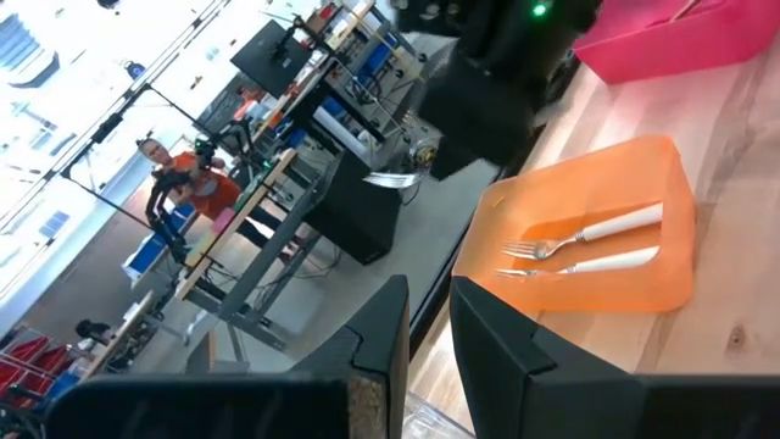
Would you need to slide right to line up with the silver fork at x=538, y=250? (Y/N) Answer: Y
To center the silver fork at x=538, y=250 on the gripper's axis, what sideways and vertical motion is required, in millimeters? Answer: Right by 138 mm and down by 110 mm.
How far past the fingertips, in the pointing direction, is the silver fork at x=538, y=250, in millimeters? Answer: Approximately 277 mm.
